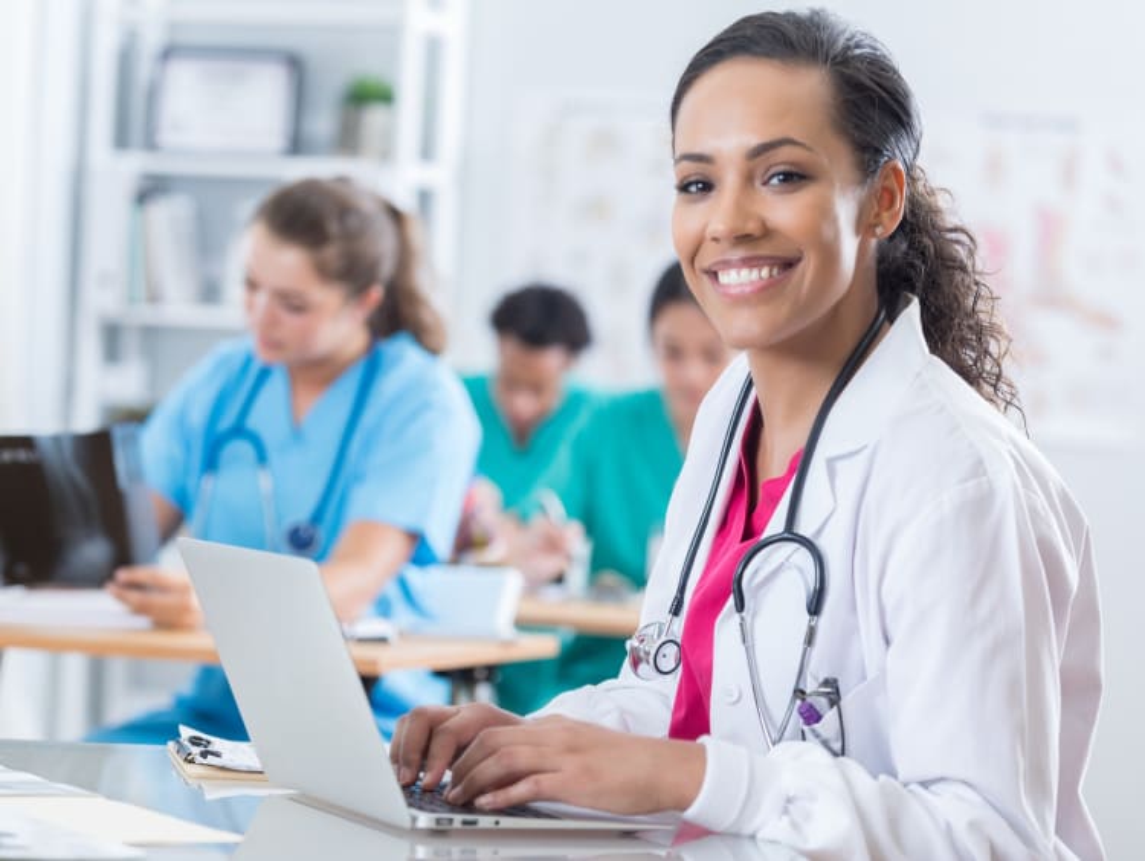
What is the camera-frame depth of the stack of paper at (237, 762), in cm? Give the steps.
Edges: (169, 758), (292, 790)
Actual size parallel to the image plane ≈ 10.3 cm
Size in the image = √((292 - 169)² + (790 - 758)²) = 127 px
Focal length ≈ 3080 px
Distance = focal length × actual size / size in the image = 3080 × 10.3 / 127 = 249.8 cm
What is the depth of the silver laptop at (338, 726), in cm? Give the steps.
Edges: (178, 538), (588, 830)
Actual size parallel to the image plane ≈ 37.7 cm
Size in the image = √((588 - 178)² + (830 - 538)²) = 503 px
Distance = focal length × actual size / size in the image = 3080 × 37.7 / 503 = 230.8 cm
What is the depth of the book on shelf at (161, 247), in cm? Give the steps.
Edges: (166, 191), (165, 304)
Actual size parallel to the image plane ≈ 23.3 cm
Size in the image = √((166 - 165)² + (304 - 191)²) = 113 px
Distance = focal length × actual size / size in the image = 3080 × 23.3 / 113 = 635.1 cm
